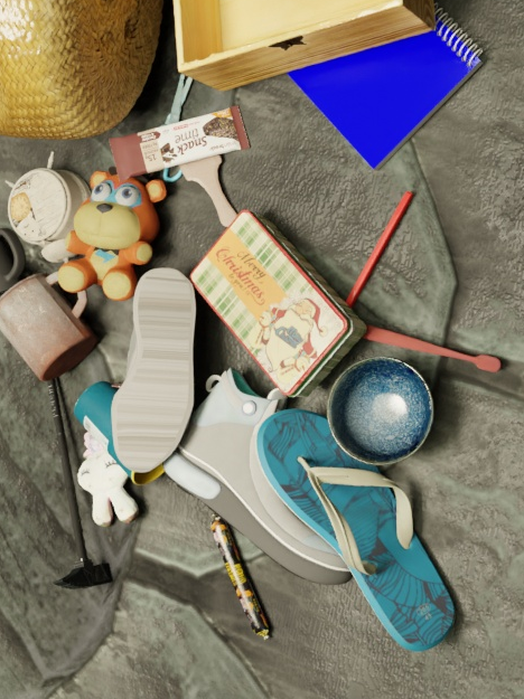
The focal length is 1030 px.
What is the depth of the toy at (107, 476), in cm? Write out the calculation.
Opposite edges: (88, 430), (124, 523)
Real span parallel to the image plane ≈ 12.2 cm
Span in pixels = √((124 - 88)² + (523 - 430)²) = 100 px
Distance from the camera = focal length × real span / span in pixels = 1030 × 12.2 / 100 = 125.7 cm
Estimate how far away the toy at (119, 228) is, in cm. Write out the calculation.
Opposite edges: (137, 178), (108, 298)
Real span parallel to the image plane ≈ 14.8 cm
Span in pixels = √((137 - 108)² + (298 - 178)²) = 123 px
Distance from the camera = focal length × real span / span in pixels = 1030 × 14.8 / 123 = 123.9 cm
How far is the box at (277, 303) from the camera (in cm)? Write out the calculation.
Opposite edges: (217, 240), (333, 368)
Real span parallel to the image plane ≈ 19.3 cm
Span in pixels = √((333 - 217)² + (368 - 240)²) = 173 px
Distance from the camera = focal length × real span / span in pixels = 1030 × 19.3 / 173 = 114.9 cm
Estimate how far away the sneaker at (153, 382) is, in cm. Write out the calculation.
Opposite edges: (179, 270), (139, 472)
Real span parallel to the image plane ≈ 24.0 cm
Span in pixels = √((179 - 139)² + (472 - 270)²) = 206 px
Distance from the camera = focal length × real span / span in pixels = 1030 × 24.0 / 206 = 120.0 cm
